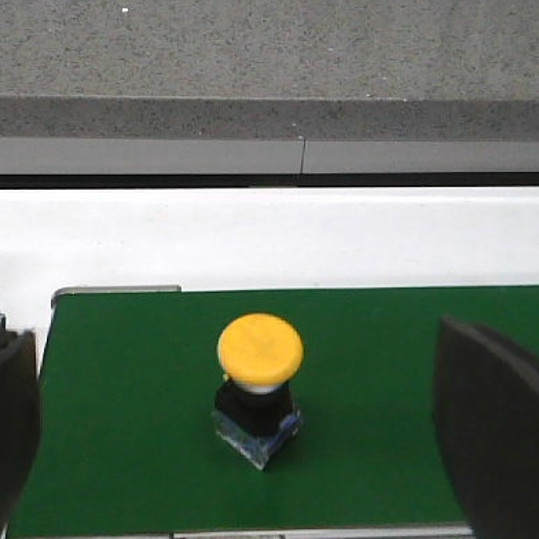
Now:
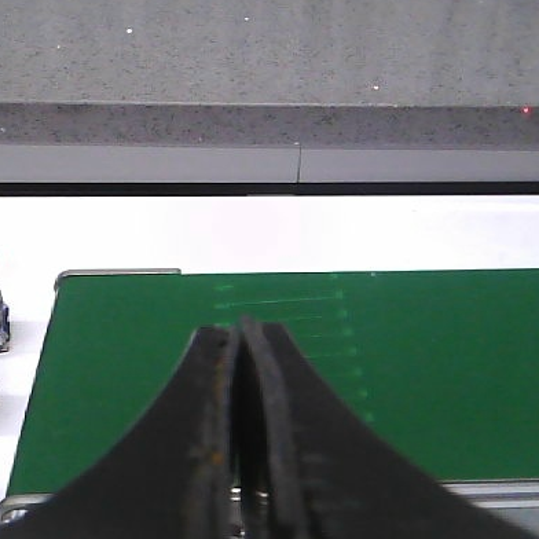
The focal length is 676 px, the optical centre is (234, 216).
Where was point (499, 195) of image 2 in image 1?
[509, 187]
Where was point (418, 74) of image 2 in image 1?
[429, 62]
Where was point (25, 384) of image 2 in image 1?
hidden
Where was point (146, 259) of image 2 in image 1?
[145, 260]
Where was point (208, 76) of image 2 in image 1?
[208, 64]
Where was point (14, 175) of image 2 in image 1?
[8, 167]
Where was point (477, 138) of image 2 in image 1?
[489, 131]
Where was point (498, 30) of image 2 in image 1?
[513, 8]
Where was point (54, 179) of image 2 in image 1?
[50, 171]
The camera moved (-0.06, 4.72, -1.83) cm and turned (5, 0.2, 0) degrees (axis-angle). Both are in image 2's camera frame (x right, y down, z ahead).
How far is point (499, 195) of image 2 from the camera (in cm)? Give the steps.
Same point in image 1: (509, 187)
Lens distortion: small
Without the rotation = (509, 187) rotated by (-5, -0.2, 0) degrees = (506, 246)
Shift in y = 246 − 195 = 51 px
Pixels from centre = 246 − 216 = 30 px
Depth = (focal length × move down − pixels from centre × move ahead) / shift = (676 × 4.72 − 30 × (-1.83)) / 51 = (3190.72 − (-54.9)) / 51 = 3245.62 / 51 = 63.6 cm
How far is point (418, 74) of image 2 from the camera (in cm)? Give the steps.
Same point in image 1: (429, 62)
Lens distortion: small
Without the rotation = (429, 62) rotated by (-5, -0.2, 0) degrees = (423, 123)
Shift in y = 123 − 74 = 49 px
Pixels from centre = 123 − 216 = -93 px
Depth = (focal length × move down − pixels from centre × move ahead) / shift = (676 × 4.72 − (-93) × (-1.83)) / 49 = (3190.72 − 170.19) / 49 = 3020.53 / 49 = 61.6 cm
